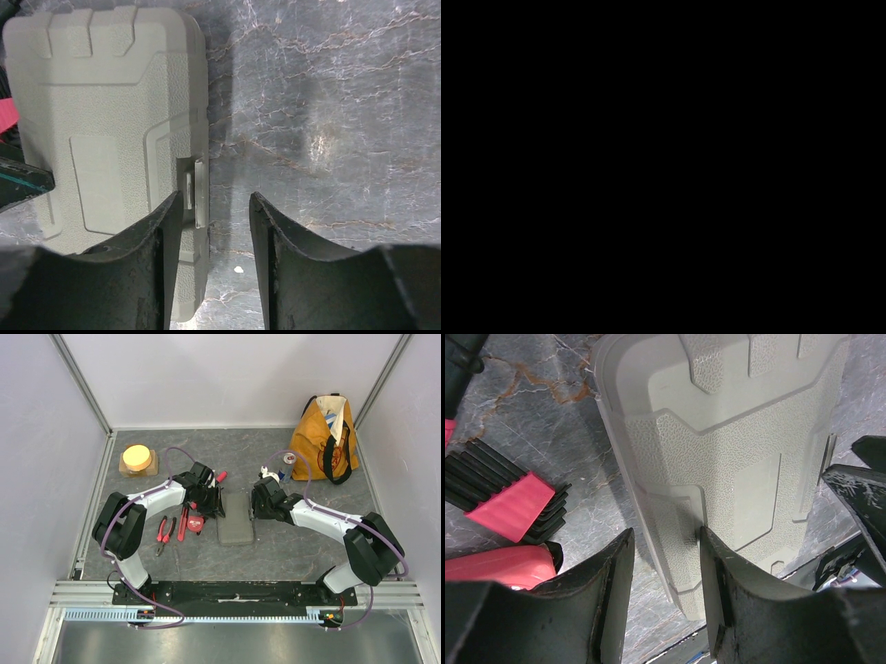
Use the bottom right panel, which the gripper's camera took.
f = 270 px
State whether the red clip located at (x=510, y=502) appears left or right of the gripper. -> It's left for the red clip located at (x=510, y=502).
